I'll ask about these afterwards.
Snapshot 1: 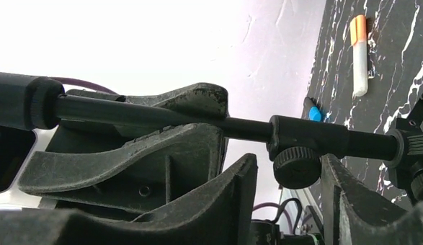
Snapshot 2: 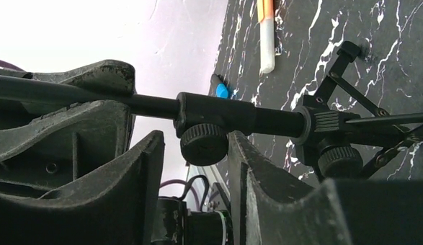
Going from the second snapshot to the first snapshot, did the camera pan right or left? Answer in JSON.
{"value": "left"}
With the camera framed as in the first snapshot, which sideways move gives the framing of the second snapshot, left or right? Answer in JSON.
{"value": "right"}
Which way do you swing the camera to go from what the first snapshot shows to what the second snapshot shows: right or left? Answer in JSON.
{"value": "right"}
